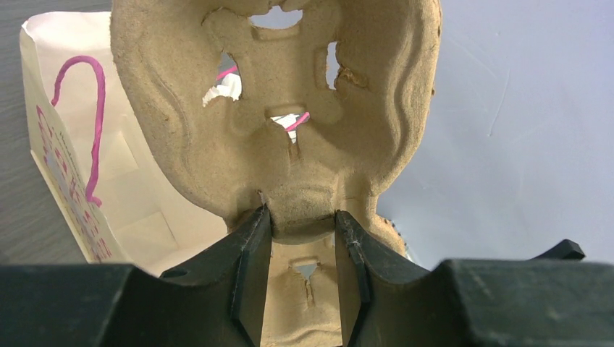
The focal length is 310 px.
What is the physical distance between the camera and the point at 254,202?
138 millimetres

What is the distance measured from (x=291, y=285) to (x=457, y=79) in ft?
1.677

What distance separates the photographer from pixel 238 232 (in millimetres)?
107

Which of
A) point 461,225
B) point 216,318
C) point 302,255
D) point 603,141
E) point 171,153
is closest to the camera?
point 216,318

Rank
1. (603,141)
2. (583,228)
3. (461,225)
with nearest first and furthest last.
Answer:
(603,141) → (583,228) → (461,225)

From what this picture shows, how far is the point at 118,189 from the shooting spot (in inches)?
17.92

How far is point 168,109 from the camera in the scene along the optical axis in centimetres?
10.5

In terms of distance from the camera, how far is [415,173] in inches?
27.01

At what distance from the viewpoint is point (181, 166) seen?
0.383 ft

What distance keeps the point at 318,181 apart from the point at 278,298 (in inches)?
2.94

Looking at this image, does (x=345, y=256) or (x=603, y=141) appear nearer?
(x=345, y=256)

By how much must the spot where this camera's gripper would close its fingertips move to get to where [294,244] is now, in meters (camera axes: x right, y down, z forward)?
(-0.004, 0.015, 0.000)

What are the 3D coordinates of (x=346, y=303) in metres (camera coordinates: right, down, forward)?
(0.013, 0.042, 0.102)

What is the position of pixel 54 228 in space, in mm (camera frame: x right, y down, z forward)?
(-327, 69, 401)

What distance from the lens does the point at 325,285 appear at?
0.168m

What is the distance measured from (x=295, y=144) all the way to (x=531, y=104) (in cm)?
51.3

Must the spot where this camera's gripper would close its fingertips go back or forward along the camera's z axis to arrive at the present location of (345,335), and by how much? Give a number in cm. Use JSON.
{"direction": "back", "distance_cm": 4.7}

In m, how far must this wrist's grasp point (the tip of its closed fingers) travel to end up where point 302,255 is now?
0.027

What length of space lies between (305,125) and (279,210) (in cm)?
4.1

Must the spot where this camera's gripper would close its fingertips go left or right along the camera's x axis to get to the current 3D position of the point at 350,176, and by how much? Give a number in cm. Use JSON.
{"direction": "right", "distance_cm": 2.2}

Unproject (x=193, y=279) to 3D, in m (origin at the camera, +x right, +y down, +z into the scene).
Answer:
(-0.024, 0.022, 0.065)

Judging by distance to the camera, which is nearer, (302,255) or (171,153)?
(171,153)

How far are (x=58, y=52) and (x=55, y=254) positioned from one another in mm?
281

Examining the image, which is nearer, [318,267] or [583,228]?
[318,267]

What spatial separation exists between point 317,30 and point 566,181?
22.88 inches

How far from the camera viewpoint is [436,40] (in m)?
0.102

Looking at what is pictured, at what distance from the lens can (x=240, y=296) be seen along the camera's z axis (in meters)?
0.079
